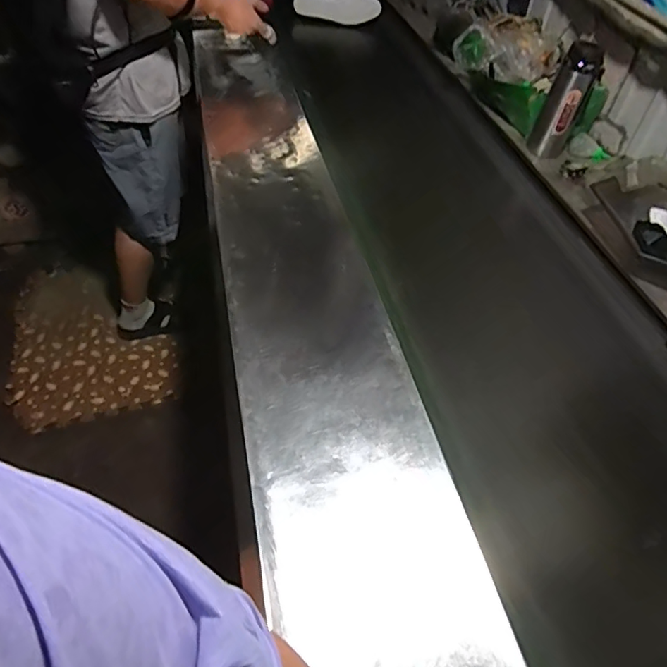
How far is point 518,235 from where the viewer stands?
120.7 centimetres

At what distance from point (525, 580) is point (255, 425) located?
0.427 meters

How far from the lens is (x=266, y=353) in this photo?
66.7 centimetres

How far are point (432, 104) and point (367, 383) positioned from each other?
1.215 m

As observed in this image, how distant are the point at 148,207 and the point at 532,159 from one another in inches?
37.47

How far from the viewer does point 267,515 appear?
0.532 metres

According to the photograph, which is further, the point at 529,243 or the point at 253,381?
the point at 529,243

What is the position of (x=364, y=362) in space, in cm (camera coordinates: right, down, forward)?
(4.1, 3.9, 66.9)

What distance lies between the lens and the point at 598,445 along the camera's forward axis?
2.519 feet

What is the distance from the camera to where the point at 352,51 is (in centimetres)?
168.8

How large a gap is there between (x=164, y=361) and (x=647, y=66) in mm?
1473

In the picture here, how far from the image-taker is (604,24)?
116.4 centimetres

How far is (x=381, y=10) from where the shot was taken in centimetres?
168.5

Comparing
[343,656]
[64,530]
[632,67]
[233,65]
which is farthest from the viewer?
[233,65]

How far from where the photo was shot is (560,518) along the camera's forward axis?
2.378 feet

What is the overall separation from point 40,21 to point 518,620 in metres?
1.662

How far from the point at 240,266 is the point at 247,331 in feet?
0.469

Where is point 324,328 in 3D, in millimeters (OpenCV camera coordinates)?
(-12, -6, 708)

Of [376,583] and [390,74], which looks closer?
[376,583]

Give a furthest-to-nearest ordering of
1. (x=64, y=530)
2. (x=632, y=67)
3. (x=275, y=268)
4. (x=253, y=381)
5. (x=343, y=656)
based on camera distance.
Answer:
1. (x=632, y=67)
2. (x=275, y=268)
3. (x=253, y=381)
4. (x=343, y=656)
5. (x=64, y=530)

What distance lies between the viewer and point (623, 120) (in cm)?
116.9

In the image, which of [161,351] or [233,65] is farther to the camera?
[161,351]

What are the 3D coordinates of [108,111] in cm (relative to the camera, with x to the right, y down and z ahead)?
(-48.9, -48.3, 110.3)
